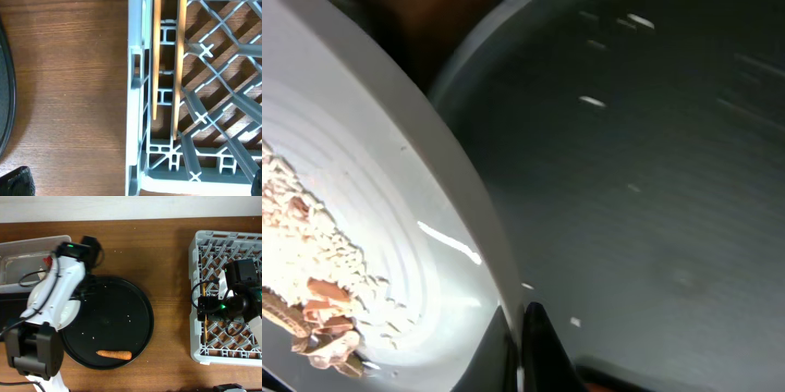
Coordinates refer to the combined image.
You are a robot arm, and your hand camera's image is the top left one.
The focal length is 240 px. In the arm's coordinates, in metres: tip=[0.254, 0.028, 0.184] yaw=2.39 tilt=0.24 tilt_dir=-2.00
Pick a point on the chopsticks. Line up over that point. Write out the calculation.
Chopsticks: pixel (180, 36)
Spot straight below the gripper: (152, 95)
Error right in the picture ≈ 0.028 m
Error up in the picture ≈ 0.063 m
Picture right, in the arm's axes = (cos(yaw), sin(yaw)) = (cos(2.39), sin(2.39)) = (-0.731, 0.683)
Picture up, in the arm's axes = (-sin(yaw), cos(yaw)) = (-0.683, -0.731)
Move = error right * picture right + error up * picture up = 0.028 * (-0.731, 0.683) + 0.063 * (-0.683, -0.731) = (-0.063, -0.027) m
Goal = tip + move = (0.254, 0.028) + (-0.063, -0.027) = (0.191, 0.001) m
Distance to move = sqrt((-0.063)^2 + (-0.027)^2) = 0.069 m
Lined up to begin with (within 0.02 m)? 0.069 >= 0.02, so no
